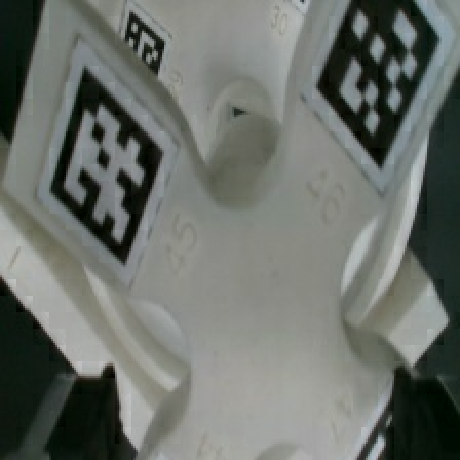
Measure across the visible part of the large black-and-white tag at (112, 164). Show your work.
True size ~ 2.7 cm
Opposite edges: (51, 149), (166, 178)
Apparent size = sqrt((166 - 51)**2 + (178 - 149)**2) = 119 px
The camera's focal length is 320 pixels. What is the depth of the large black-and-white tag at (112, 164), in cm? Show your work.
Depth = focal length * true size / apparent size = 320 * 2.7 / 119 = 7.3 cm
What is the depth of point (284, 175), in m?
0.079
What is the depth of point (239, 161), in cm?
10.1
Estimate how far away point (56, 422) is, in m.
0.066
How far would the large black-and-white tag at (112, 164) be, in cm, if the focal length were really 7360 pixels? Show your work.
Depth = focal length * true size / apparent size = 7360 * 2.7 / 119 = 167.0 cm
